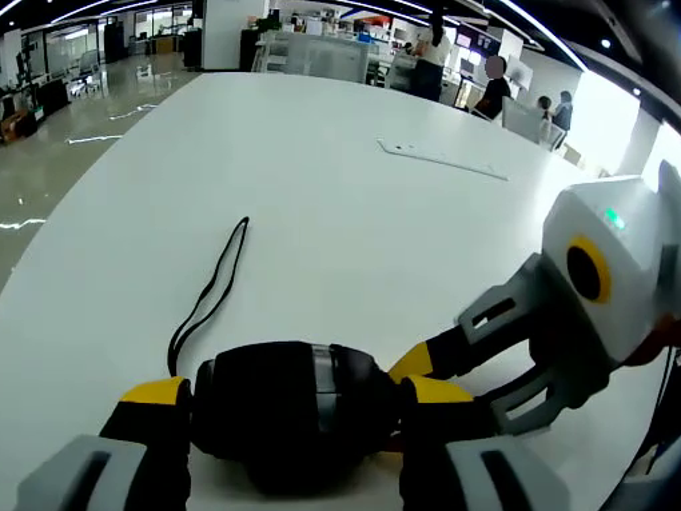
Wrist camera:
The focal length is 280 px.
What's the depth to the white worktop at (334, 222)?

Approx. 28.1 cm

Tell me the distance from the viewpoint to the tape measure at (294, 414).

Approx. 7.7 cm

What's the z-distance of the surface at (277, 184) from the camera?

Approx. 30.8 cm

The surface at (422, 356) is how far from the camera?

Approx. 14.9 cm

